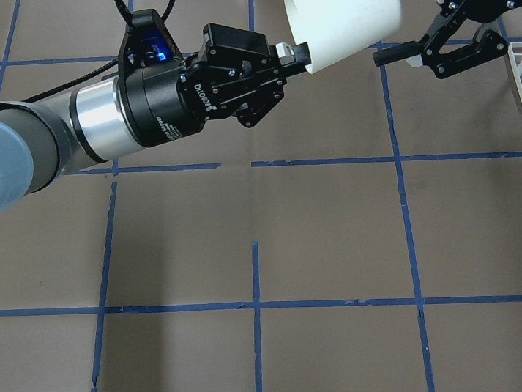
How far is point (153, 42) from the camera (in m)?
0.51
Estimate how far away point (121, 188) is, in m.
0.88
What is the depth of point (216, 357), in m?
0.76
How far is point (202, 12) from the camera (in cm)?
103.3
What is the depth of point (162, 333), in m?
0.78
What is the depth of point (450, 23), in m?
0.41
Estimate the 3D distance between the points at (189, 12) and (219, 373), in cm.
68.4
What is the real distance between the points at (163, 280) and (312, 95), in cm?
42.2
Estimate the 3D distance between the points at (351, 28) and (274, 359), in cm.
51.7
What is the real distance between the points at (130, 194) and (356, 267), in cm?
39.2
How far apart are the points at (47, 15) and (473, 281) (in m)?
0.94
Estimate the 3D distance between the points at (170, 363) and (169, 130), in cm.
42.8
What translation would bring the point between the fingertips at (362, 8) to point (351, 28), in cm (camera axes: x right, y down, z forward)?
-1.3, 2.3, -1.9
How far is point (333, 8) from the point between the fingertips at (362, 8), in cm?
3.9
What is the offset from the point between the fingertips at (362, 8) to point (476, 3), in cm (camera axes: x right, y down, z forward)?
8.2, 0.6, -3.1
